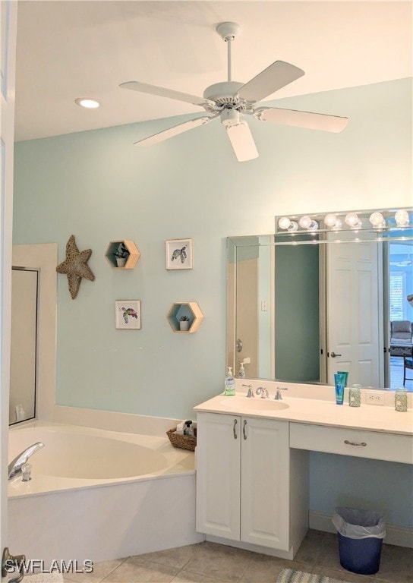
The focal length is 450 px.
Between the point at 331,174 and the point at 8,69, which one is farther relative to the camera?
the point at 331,174

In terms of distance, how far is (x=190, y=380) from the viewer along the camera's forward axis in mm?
3311

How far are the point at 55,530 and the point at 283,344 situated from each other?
1741 mm

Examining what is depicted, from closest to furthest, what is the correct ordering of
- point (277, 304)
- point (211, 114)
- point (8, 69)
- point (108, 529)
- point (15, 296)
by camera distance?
point (8, 69)
point (211, 114)
point (108, 529)
point (277, 304)
point (15, 296)

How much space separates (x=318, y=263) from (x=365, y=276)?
0.31 metres

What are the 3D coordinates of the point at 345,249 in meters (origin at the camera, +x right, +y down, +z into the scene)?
(0.89, -0.27, 2.88)

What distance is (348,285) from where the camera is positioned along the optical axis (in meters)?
2.87

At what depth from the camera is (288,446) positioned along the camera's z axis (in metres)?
2.45

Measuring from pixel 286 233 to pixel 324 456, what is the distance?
1.46m

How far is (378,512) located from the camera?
2.72 meters

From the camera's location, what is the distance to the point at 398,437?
7.33 ft

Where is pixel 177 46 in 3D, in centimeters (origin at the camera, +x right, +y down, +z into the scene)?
(-15, -129, 238)

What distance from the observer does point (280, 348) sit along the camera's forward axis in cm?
304

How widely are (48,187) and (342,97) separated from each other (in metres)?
2.45

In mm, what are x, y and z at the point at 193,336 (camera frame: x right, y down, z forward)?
(-97, 330, 3307)

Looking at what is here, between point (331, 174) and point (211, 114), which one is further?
point (331, 174)

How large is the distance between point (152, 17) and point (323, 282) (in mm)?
1786

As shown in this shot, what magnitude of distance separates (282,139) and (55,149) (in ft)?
6.46

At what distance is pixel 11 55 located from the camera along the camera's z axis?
1116 millimetres

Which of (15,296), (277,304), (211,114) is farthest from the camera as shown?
(15,296)

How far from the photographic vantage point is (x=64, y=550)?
98.0 inches

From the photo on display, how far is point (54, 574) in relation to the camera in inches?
54.9

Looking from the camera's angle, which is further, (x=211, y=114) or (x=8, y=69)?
(x=211, y=114)
